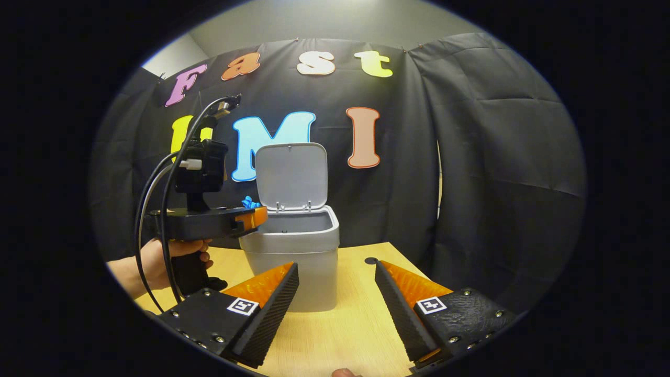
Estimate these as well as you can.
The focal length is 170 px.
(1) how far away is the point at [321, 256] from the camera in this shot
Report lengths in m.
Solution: 0.282 m
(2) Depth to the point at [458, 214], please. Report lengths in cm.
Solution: 58.0 cm
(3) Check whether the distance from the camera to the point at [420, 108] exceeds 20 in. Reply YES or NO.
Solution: YES
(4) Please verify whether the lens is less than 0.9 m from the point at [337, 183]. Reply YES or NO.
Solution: YES
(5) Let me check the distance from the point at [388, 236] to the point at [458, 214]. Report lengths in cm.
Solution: 36.0 cm
